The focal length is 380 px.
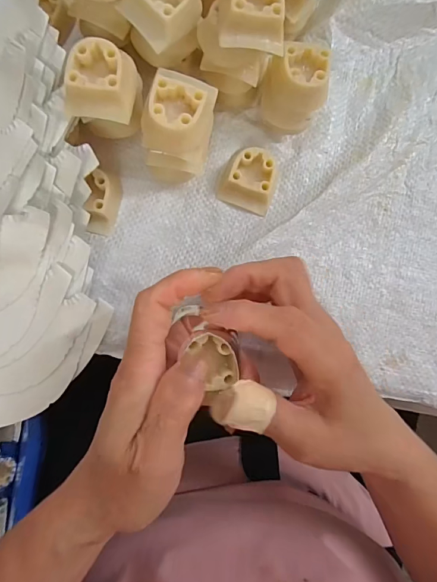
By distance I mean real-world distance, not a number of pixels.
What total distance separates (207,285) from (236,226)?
0.092 metres

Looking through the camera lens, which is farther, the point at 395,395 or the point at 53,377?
the point at 395,395

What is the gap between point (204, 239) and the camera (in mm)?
266

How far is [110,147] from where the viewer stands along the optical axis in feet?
0.841

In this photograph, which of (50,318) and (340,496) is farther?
(340,496)

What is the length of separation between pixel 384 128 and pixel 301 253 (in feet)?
0.377

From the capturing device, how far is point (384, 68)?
28.0cm

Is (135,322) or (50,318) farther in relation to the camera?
(50,318)

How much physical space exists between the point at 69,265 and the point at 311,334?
154mm

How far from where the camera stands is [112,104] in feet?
0.677

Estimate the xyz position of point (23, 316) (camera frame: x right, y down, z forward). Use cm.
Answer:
(-12.3, 1.5, 24.3)

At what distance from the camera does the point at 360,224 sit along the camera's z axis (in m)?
0.277

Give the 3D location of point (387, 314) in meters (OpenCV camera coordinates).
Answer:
(0.124, 0.016, 0.275)

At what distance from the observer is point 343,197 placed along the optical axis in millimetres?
269

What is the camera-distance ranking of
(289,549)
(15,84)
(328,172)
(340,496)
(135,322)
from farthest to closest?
(340,496) > (328,172) > (289,549) > (15,84) > (135,322)

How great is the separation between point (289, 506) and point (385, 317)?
0.155 meters

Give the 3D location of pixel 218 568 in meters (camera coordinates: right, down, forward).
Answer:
(0.000, 0.166, 0.242)

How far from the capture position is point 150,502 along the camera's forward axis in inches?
6.91

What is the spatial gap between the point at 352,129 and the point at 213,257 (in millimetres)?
147

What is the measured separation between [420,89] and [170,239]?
22.5 centimetres

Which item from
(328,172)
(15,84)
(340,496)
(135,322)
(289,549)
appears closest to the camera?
(135,322)

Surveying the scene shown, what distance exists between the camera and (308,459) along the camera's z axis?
0.615 ft

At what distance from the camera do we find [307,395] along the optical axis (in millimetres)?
191
